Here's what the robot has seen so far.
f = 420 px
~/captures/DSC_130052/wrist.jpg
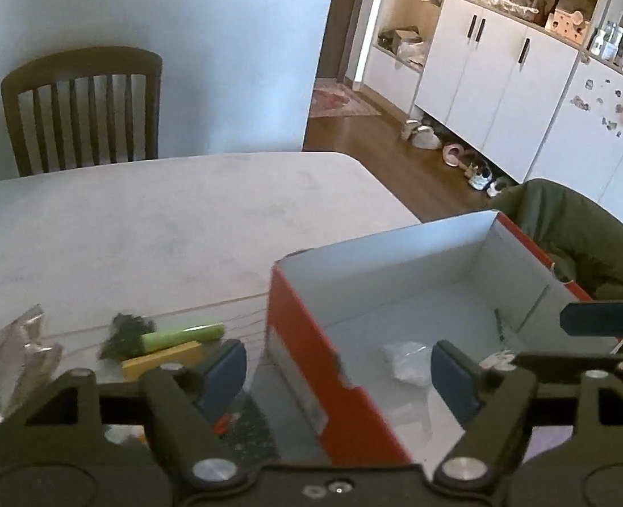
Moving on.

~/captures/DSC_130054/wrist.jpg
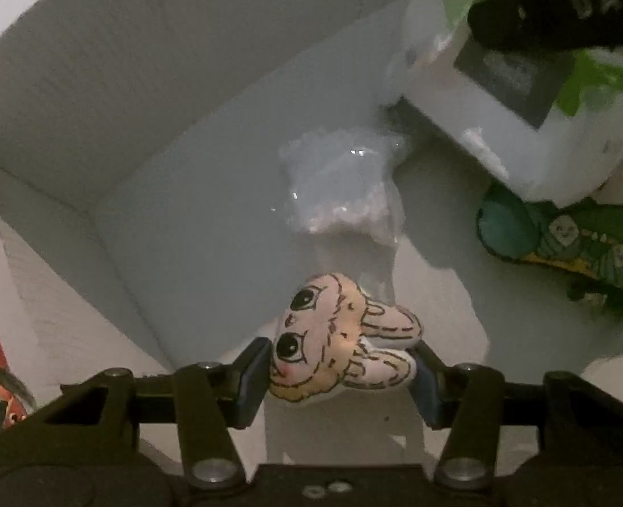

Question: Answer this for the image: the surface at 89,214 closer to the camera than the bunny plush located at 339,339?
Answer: No

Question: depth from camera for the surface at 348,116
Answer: 18.0 centimeters

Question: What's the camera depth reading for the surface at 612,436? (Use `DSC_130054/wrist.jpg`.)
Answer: 5.9 centimeters

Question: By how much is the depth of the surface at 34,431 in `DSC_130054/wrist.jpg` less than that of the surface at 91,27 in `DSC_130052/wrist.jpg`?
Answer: 79.0 centimeters

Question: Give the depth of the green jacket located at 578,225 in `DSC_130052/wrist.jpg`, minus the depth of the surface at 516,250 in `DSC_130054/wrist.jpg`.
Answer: 49.0 centimeters

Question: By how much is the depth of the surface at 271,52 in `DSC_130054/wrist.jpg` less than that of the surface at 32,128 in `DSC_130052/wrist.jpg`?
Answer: 67.0 centimeters

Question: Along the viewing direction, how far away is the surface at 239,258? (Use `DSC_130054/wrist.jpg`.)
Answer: 17.5 centimeters

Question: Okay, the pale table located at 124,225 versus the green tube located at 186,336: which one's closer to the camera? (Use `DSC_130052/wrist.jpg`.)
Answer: The green tube

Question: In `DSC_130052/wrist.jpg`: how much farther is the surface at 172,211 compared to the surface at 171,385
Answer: 41.2 centimeters

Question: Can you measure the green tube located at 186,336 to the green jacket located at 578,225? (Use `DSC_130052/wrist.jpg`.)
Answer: 65.4 centimeters

